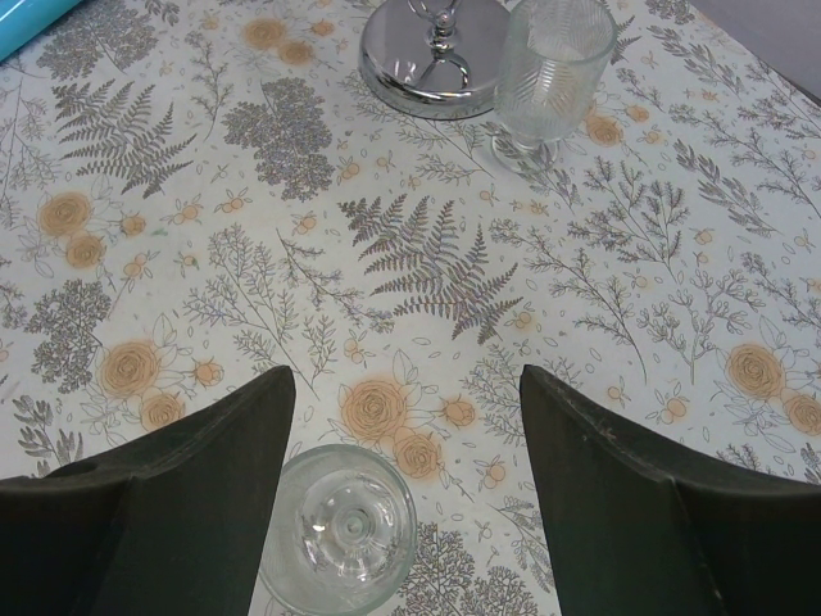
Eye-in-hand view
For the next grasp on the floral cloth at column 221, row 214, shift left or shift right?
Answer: Left.
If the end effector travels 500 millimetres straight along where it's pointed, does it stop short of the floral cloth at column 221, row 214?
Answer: No.
